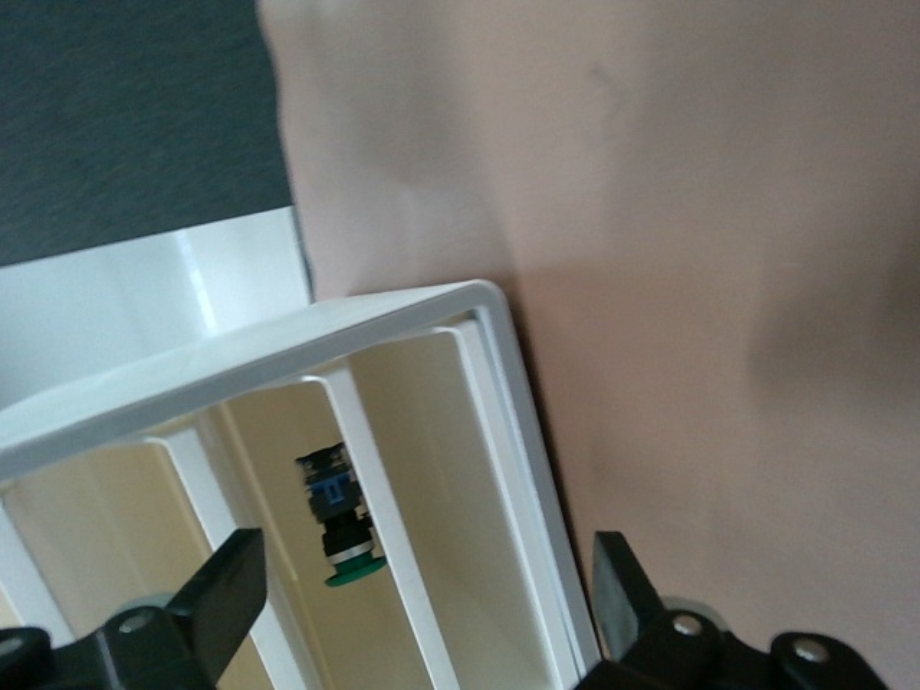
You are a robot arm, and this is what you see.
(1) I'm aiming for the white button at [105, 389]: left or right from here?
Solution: Not in view
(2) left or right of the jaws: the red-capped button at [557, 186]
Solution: Red-capped button not found
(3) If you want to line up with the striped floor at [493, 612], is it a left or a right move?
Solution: No striped floor visible
